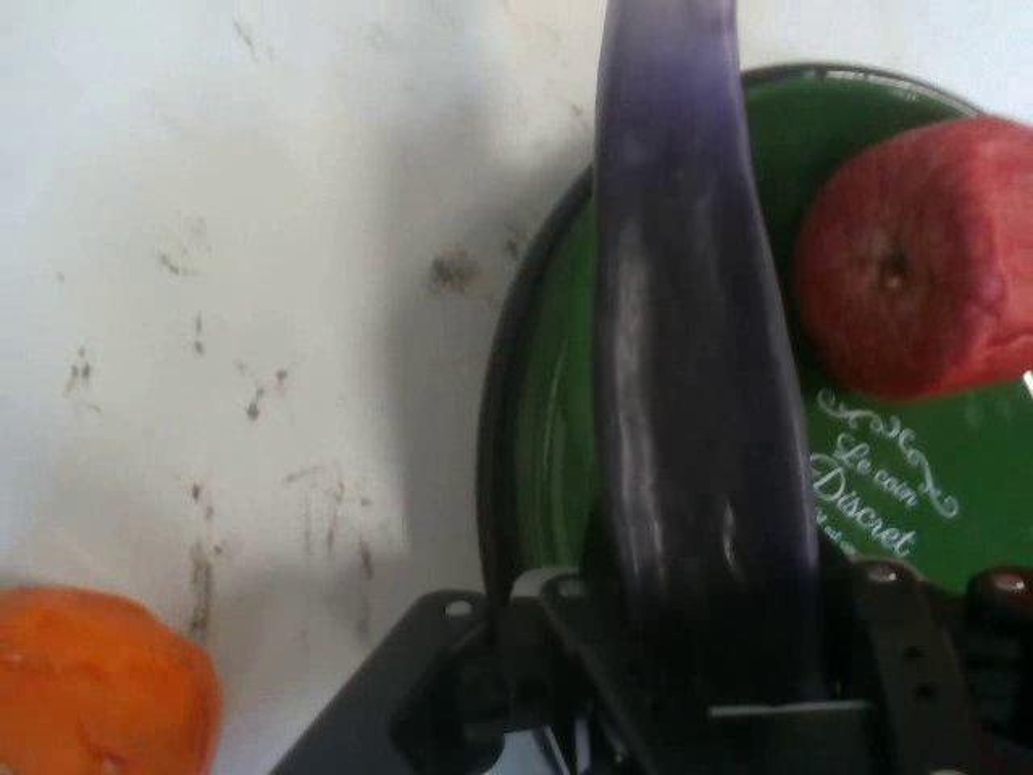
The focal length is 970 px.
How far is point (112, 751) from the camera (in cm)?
15.5
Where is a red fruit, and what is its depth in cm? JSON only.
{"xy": [912, 257], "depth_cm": 20.7}
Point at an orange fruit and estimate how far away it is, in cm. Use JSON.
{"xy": [97, 687], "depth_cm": 15.7}
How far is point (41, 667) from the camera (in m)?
0.155
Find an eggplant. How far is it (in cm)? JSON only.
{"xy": [693, 404], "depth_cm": 15.7}
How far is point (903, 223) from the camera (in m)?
0.209
